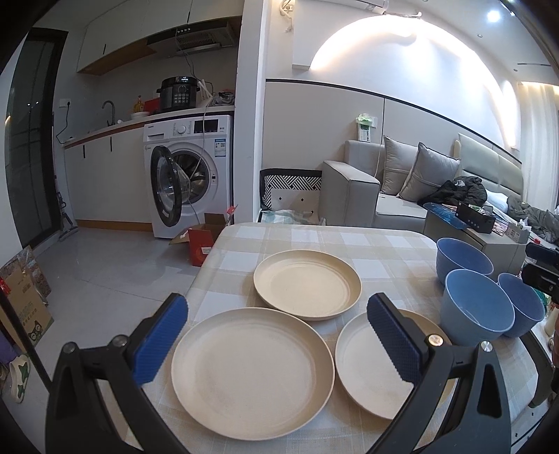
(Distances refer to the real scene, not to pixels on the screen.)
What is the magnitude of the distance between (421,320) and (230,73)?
1986mm

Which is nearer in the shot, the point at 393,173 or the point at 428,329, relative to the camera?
the point at 428,329

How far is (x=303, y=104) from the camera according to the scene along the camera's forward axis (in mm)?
1529

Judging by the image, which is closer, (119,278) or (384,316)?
(384,316)

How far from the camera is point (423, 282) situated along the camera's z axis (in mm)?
399

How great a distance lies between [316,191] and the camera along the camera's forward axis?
1823 mm

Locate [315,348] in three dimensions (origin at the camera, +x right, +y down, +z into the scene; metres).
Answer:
(0.051, 0.155, 0.251)

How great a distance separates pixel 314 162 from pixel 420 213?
3.134 ft

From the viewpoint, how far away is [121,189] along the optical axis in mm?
1371

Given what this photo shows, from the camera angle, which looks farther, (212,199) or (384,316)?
(212,199)

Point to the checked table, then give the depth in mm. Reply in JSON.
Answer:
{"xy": [314, 238], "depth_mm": 587}

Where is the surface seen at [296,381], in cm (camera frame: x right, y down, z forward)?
(2.3, 18.6, 21.8)

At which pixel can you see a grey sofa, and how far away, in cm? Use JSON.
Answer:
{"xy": [383, 198], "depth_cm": 134.2}

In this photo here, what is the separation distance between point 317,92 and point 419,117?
101.5cm

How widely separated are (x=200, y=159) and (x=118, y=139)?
0.788 metres

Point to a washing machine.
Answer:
[189, 175]

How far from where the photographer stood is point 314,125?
1599 mm

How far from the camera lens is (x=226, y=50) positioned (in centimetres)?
133.1

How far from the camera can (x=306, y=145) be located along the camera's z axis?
167.2 centimetres

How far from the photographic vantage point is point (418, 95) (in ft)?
4.651
